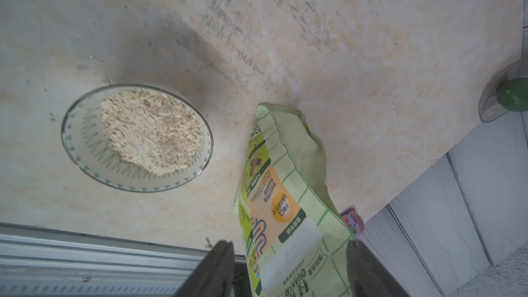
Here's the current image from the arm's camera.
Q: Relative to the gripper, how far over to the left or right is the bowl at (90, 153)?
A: Left by 18.3cm.
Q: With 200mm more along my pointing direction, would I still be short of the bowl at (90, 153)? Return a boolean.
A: False
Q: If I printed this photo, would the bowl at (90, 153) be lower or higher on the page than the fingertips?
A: Higher.
